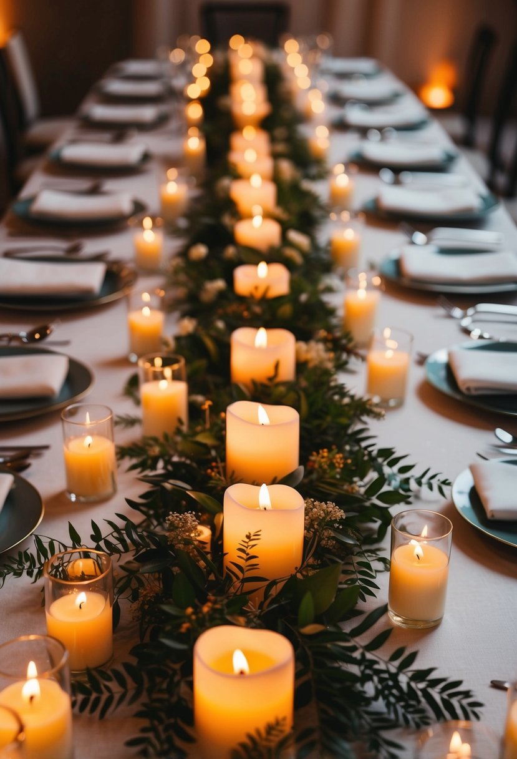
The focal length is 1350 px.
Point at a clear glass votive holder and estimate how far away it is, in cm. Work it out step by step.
Pixel: (81, 605)
Edges: (73, 549), (87, 666)
Size in pixels = sqrt((87 - 73)**2 + (666 - 549)**2) = 118 px
Physical size ~ 10.4 cm
Distance = focal length * physical size / size in pixels = 1350 * 10.4 / 118 = 119.0 cm
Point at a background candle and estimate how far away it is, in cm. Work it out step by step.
Pixel: (260, 442)
Edges: (259, 404), (260, 482)
Size in pixels = sqrt((260 - 259)**2 + (482 - 404)**2) = 78 px
Physical size ~ 7.7 cm
Distance = focal length * physical size / size in pixels = 1350 * 7.7 / 78 = 133.3 cm
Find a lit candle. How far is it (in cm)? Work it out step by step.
Pixel: (270, 525)
Edges: (252, 485), (279, 578)
Size in pixels = sqrt((279 - 252)**2 + (578 - 485)**2) = 97 px
Physical size ~ 8.7 cm
Distance = focal length * physical size / size in pixels = 1350 * 8.7 / 97 = 121.1 cm
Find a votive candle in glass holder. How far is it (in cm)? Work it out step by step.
Pixel: (418, 568)
Edges: (414, 627), (423, 510)
Size in pixels = sqrt((423 - 414)**2 + (627 - 510)**2) = 117 px
Physical size ~ 11.0 cm
Distance = focal length * physical size / size in pixels = 1350 * 11.0 / 117 = 126.9 cm
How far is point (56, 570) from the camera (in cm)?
121.0
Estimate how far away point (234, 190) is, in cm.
228.1
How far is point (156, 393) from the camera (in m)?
1.579
